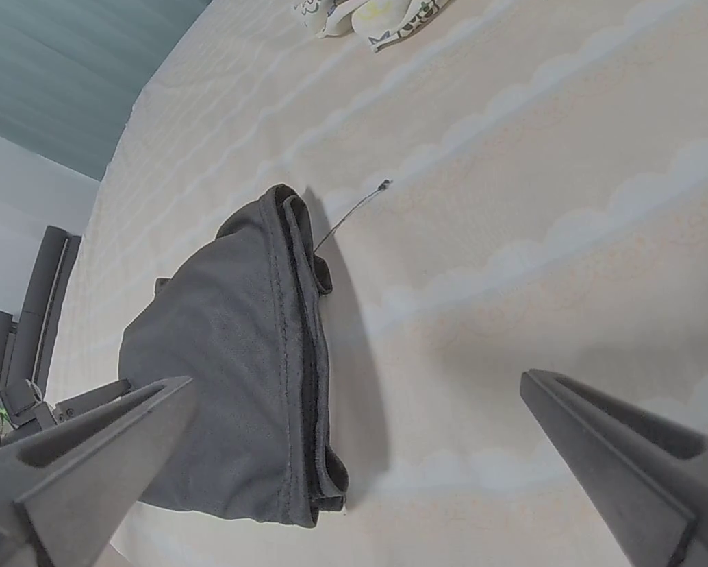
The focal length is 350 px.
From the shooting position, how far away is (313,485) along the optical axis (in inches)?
6.20

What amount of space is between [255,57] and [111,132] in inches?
81.78

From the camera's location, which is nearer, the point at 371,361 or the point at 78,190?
the point at 371,361

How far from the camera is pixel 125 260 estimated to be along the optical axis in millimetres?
549

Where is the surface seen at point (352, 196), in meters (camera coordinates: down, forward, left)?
(-0.053, 0.216, 0.001)

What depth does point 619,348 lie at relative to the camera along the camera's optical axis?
110 millimetres

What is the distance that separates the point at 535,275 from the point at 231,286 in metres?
0.169

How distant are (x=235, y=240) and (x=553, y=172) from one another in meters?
0.186

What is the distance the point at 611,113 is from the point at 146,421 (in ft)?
0.640

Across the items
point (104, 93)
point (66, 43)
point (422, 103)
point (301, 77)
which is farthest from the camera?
point (104, 93)

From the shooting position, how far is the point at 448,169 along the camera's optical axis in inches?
6.86

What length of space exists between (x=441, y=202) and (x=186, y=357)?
195mm

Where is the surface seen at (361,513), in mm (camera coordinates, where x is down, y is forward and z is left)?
(111, 162, -4)

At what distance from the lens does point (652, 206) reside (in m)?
0.108

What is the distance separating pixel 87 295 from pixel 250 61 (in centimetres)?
65.3

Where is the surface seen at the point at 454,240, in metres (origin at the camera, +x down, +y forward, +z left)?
(-0.019, 0.164, -0.047)

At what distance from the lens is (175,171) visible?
0.485 metres

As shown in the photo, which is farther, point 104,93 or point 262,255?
point 104,93

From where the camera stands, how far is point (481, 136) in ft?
0.540

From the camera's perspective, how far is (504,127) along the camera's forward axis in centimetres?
15.6

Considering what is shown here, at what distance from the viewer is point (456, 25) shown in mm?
189

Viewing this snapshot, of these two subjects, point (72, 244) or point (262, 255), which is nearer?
point (262, 255)

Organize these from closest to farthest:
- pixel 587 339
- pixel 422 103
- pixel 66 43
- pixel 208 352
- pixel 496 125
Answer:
pixel 587 339 → pixel 496 125 → pixel 422 103 → pixel 208 352 → pixel 66 43
